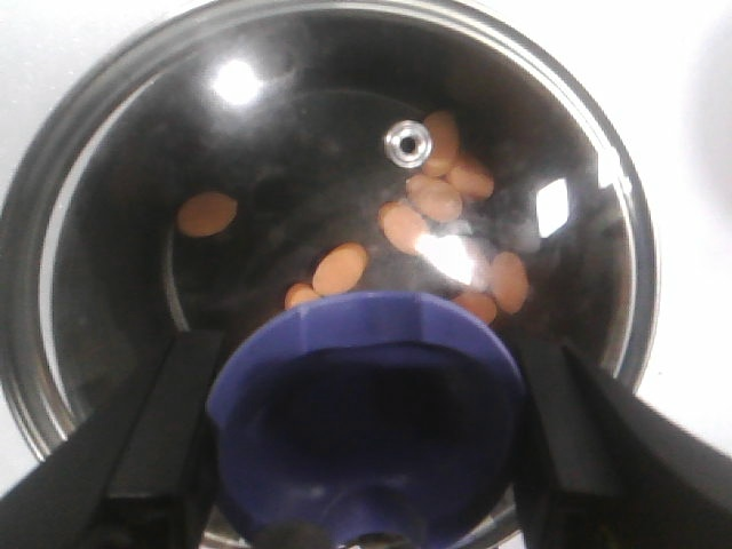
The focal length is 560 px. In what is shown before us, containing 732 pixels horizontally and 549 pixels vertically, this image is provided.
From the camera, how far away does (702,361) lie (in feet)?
0.908

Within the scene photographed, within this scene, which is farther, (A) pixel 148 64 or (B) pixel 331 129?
(B) pixel 331 129

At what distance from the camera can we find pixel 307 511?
0.098 metres

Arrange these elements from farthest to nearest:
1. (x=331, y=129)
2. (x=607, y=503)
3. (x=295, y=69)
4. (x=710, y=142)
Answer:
(x=710, y=142)
(x=331, y=129)
(x=295, y=69)
(x=607, y=503)

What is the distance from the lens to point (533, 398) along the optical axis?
0.096 metres

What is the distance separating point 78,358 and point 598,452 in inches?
5.47

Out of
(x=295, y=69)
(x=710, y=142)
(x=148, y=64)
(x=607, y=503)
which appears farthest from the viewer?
(x=710, y=142)

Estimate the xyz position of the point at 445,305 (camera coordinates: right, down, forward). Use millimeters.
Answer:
(13, 9, 93)

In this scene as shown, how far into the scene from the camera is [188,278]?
0.766 feet

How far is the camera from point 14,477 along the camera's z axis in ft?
0.803

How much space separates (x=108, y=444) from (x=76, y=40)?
192mm

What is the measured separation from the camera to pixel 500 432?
9.7 cm

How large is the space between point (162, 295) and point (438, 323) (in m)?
0.162

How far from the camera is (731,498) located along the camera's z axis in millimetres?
66

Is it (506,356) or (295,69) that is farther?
(295,69)

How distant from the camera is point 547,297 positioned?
210 mm

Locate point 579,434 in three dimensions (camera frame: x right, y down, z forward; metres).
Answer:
(0.033, 0.029, 0.089)

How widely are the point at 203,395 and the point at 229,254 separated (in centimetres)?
14.6

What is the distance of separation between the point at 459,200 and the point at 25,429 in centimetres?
17.3

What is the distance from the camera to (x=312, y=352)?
95 millimetres

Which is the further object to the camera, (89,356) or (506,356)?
(89,356)

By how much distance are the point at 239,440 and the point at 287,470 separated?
1.1cm

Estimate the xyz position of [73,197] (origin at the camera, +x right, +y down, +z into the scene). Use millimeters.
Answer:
(-78, -14, 151)
